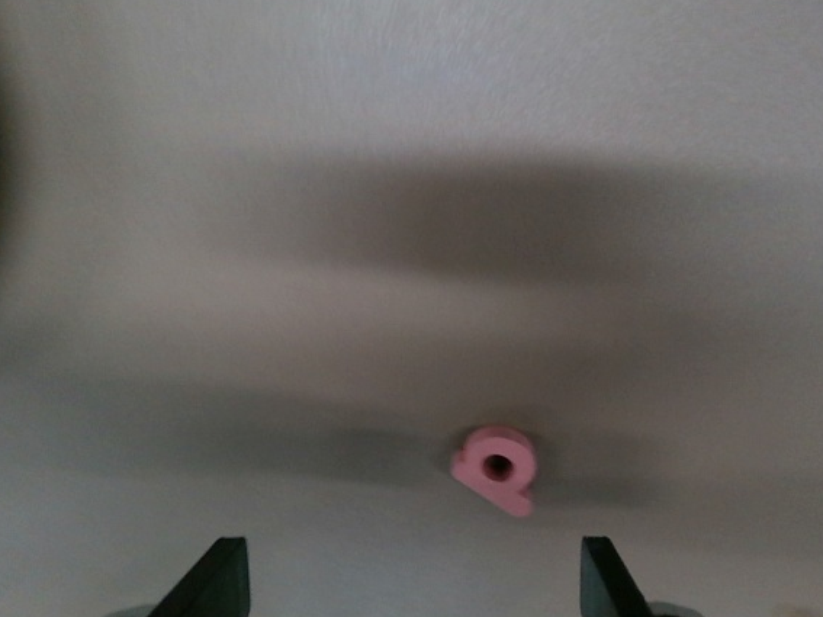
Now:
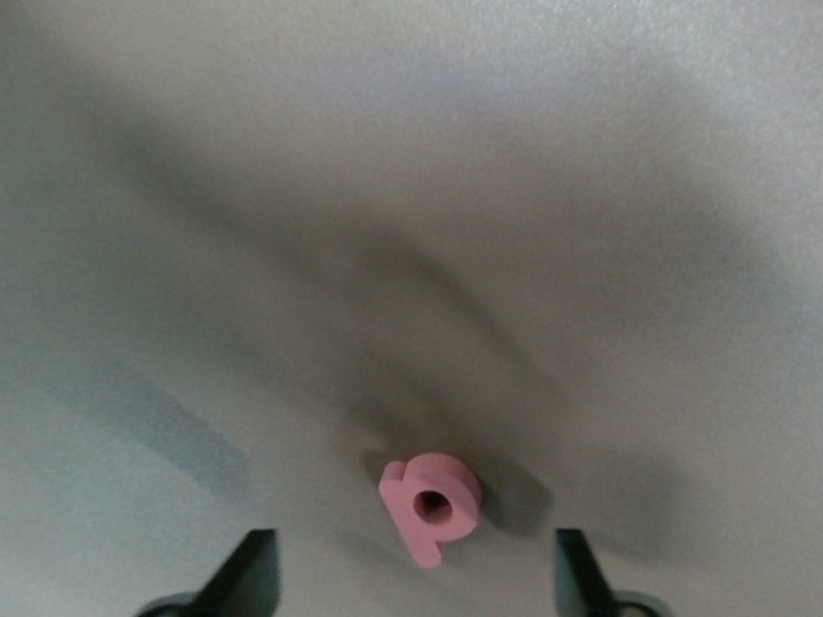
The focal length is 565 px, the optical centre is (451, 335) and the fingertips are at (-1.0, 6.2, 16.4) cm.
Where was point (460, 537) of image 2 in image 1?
[531, 480]
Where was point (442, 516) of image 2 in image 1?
[508, 472]
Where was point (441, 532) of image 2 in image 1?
[512, 483]
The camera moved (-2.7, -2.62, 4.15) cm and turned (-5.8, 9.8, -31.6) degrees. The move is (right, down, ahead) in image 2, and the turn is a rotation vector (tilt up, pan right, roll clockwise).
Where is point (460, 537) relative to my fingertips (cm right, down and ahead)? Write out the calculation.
In image 1: (531, 480)
Lens distortion: small
With the camera's turn undone = (531, 480) rotated by (5.8, -9.8, 31.6) degrees = (367, 417)
Shift in y = 417 - 537 = -120 px
Pixels from centre = 417 - 335 = 82 px
Depth = (focal length × move down - pixels from centre × move ahead) / shift = (565 × (-2.62) - 82 × 4.15) / (-120) = (-1480.3 - 340.3) / (-120) = -1820.6 / (-120) = 15.2 cm
Right of the camera = (x - centre x) × depth / focal length = (460 - 451) × 15.2 / 565 = 0.2 cm
Down from the camera = (y - centre y) × depth / focal length = (537 - 335) × 15.2 / 565 = 5.4 cm
From the fingertips = (right, down, depth) - fingertips = (0.2, 5.4, 15.2) - (-1.0, 6.2, 16.4) = (1.2, -0.8, -1.2) cm
Would closing now pinch that exact spot? yes
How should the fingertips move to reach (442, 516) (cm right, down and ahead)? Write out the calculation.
In image 1: (508, 472)
Lens distortion: small
With the camera's turn undone = (508, 472) rotated by (5.8, -9.8, 31.6) degrees = (352, 400)
Shift in y = 400 - 516 = -116 px
Pixels from centre = 400 - 335 = 65 px
Depth = (focal length × move down - pixels from centre × move ahead) / shift = (565 × (-2.62) - 65 × 4.15) / (-116) = (-1480.3 - 269.75) / (-116) = -1750.05 / (-116) = 15.1 cm
Right of the camera = (x - centre x) × depth / focal length = (442 - 451) × 15.1 / 565 = -0.2 cm
Down from the camera = (y - centre y) × depth / focal length = (516 - 335) × 15.1 / 565 = 4.8 cm
From the fingertips = (right, down, depth) - fingertips = (-0.2, 4.8, 15.1) - (-1.0, 6.2, 16.4) = (0.8, -1.4, -1.3) cm
Would closing now pinch that exact spot? maybe
